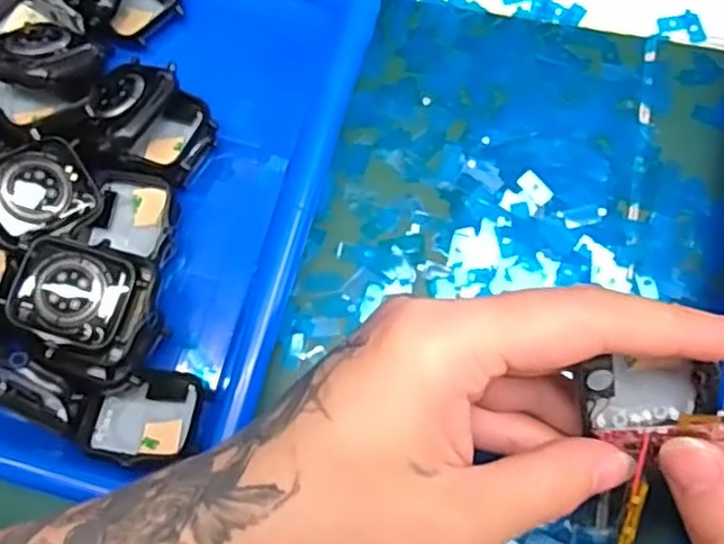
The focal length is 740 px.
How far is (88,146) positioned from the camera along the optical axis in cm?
29.6

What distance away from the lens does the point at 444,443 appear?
18.7cm

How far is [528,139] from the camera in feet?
1.064

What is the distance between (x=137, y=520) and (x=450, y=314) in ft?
0.329

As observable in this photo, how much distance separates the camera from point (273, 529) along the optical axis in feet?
0.601

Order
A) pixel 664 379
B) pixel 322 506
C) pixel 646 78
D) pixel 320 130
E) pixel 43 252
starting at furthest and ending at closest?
1. pixel 646 78
2. pixel 320 130
3. pixel 43 252
4. pixel 664 379
5. pixel 322 506

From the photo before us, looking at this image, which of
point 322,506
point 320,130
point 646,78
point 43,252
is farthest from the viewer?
point 646,78

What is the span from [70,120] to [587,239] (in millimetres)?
216

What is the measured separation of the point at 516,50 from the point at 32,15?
0.213m

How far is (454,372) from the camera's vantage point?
0.591ft

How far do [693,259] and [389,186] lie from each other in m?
0.133

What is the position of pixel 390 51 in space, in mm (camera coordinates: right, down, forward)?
(13, -101, 339)

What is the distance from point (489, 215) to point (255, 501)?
0.574 feet

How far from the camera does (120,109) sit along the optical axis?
0.294m

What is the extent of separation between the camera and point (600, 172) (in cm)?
32.2

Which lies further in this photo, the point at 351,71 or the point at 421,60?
the point at 421,60

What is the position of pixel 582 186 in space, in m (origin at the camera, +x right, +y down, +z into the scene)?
(0.096, -0.037, 0.319)

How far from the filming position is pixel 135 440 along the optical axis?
0.287m

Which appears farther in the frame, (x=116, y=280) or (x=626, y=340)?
(x=116, y=280)

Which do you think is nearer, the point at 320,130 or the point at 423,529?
the point at 423,529

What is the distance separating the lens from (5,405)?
29.4 cm

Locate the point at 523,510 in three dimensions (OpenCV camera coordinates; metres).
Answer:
(0.042, 0.063, 0.194)

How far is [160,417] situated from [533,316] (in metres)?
0.171
